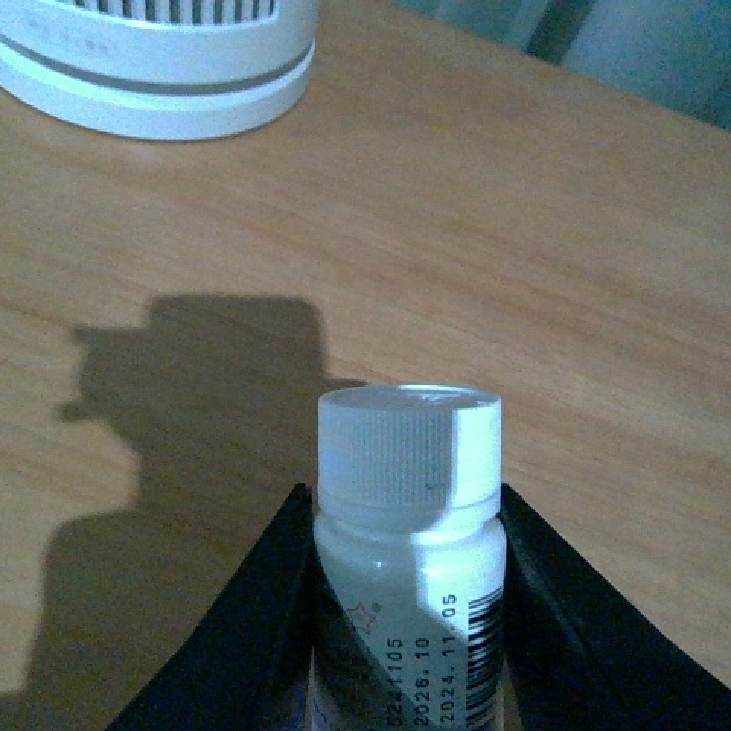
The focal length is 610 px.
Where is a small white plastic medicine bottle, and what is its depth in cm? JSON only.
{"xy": [407, 529], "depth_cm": 7.7}
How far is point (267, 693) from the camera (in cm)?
6.4
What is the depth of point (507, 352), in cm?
20.0
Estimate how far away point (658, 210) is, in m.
0.270
